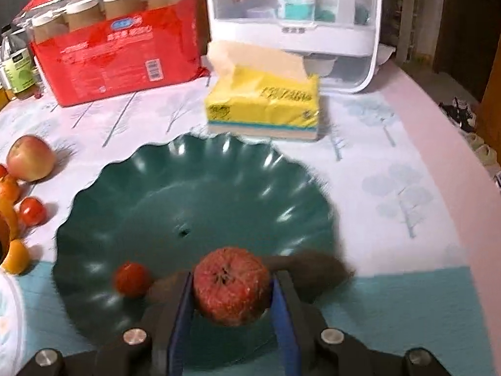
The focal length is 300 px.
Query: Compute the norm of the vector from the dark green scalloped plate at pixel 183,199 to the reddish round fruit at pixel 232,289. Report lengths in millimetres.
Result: 191 mm or so.
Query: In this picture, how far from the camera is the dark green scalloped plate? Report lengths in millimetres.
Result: Close to 288 mm.
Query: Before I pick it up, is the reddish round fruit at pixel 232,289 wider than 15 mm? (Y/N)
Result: Y
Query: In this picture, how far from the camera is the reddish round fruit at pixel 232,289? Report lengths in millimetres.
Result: Its depth is about 105 mm.
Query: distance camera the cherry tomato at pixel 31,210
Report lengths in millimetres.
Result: Approximately 274 mm.
